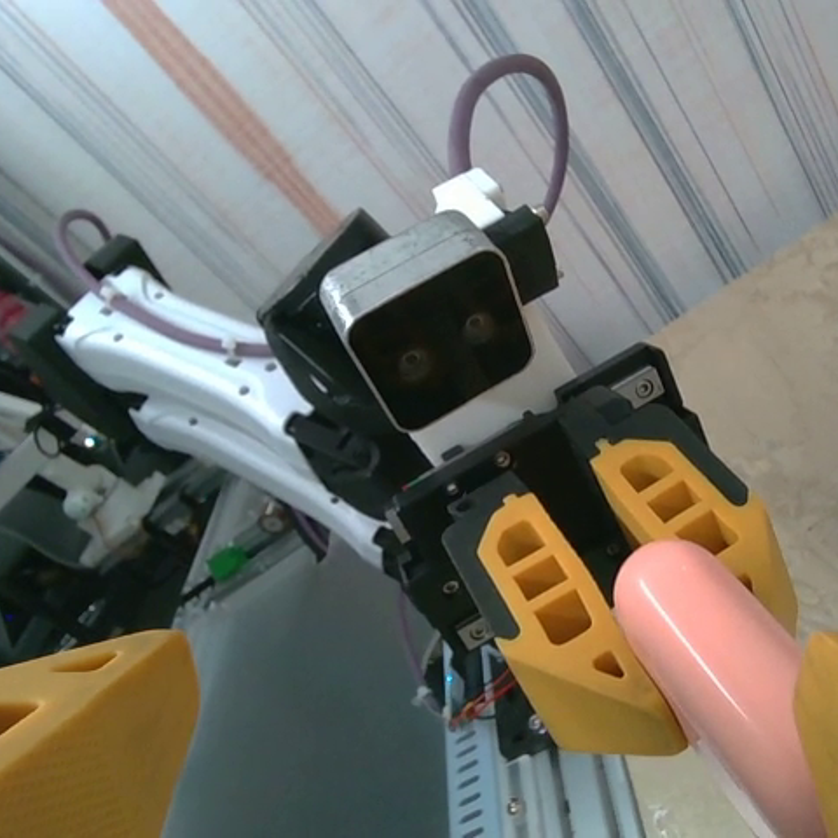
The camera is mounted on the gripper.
wrist-cam TCP alignment to the charging case @ (713, 671):
0.04 metres right, then 0.01 metres down.
distance camera to the charging case @ (713, 671):
0.11 metres.
